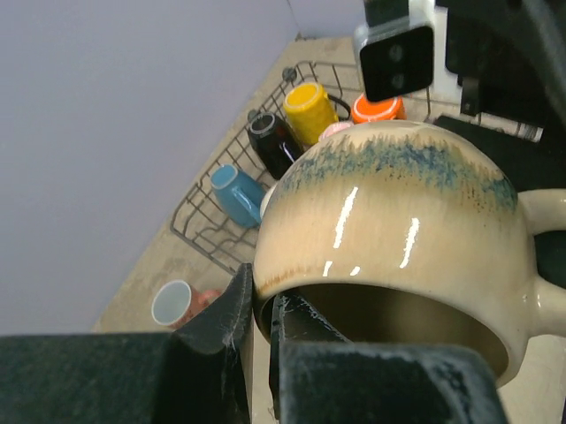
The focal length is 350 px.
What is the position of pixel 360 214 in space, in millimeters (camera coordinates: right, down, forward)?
(20, 0, 97)

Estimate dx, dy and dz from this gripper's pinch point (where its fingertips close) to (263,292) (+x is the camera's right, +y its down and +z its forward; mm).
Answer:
(1, 0, -39)

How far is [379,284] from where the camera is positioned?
89 mm

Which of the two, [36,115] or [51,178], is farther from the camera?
[51,178]

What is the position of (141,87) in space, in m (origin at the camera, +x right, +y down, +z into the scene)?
(-0.280, -0.243, 0.652)

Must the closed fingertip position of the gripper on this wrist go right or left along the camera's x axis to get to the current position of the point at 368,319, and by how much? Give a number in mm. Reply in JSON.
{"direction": "right", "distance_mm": 46}

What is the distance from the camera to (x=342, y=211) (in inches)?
3.90

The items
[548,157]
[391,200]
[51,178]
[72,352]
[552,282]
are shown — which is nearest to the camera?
[72,352]

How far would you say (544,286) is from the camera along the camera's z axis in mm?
111

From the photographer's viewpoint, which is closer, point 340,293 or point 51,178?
point 340,293

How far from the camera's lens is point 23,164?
532 millimetres

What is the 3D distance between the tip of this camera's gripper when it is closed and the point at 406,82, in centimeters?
13.8

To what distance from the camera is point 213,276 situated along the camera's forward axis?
613mm

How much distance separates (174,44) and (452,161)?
725mm

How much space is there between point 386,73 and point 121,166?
59.3 centimetres

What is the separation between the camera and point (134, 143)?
66.7 cm

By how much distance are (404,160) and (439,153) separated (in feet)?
0.038

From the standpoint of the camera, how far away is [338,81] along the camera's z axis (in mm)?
738

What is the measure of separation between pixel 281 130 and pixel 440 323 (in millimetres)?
488

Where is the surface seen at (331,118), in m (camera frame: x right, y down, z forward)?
(0.083, -0.184, 0.656)

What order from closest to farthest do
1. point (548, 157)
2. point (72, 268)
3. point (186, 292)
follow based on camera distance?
point (548, 157) → point (186, 292) → point (72, 268)

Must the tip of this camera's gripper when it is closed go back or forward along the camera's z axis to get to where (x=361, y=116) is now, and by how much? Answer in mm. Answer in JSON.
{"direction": "forward", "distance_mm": 406}

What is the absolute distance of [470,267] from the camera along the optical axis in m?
0.092

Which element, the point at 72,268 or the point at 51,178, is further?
the point at 72,268

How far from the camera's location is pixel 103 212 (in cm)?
64.6

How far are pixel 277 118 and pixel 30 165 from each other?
403 mm

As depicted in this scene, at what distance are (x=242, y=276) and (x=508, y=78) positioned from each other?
0.149 m
